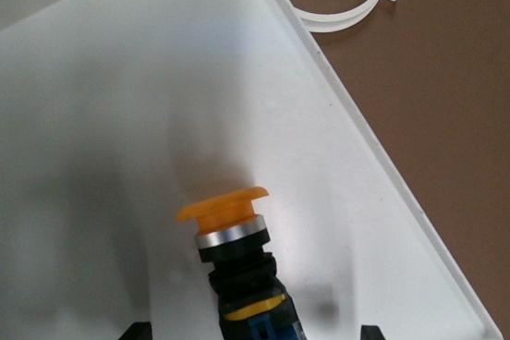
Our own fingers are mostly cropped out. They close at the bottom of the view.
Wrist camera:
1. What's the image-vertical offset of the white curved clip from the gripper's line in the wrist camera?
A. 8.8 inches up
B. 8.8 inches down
A
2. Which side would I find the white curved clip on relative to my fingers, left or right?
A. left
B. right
B
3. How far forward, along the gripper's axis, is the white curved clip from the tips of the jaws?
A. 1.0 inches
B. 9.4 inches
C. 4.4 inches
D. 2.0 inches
B
